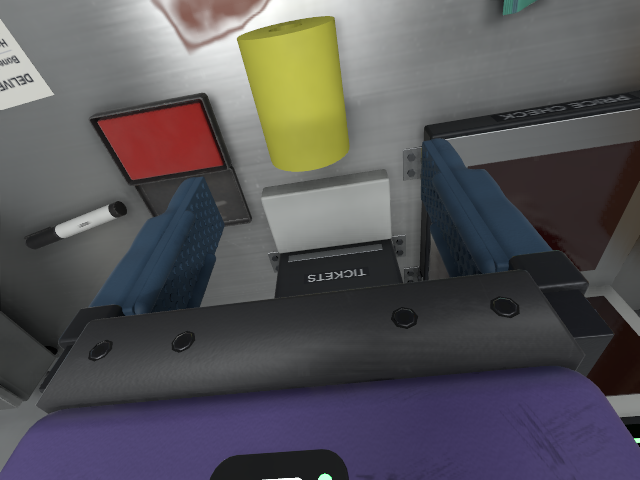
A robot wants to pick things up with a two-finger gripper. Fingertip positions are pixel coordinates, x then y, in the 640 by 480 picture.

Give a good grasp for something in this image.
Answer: [[63, 210], [88, 234]]

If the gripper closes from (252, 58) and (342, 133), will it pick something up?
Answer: No

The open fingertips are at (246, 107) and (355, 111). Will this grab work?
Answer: Yes

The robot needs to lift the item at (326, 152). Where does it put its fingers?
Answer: [[246, 108], [356, 89]]

